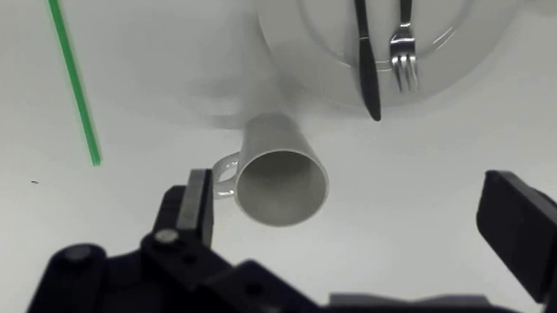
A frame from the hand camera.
(1) 30 cm: is the spot at 54,207 farther than that from the camera? Answer yes or no.
Solution: yes
(2) How far is the spot at 54,207 away from the spot at 329,241 (centimetres)?
Solution: 33.2 cm
(3) Kindly provide the distance between the spot at 472,219 and the spot at 272,266. Report lengths in centimetres.
Solution: 25.1 cm
(4) Would you say the spot at 272,266 lies more than 38 cm from where the camera is? Answer yes or no.
Solution: yes
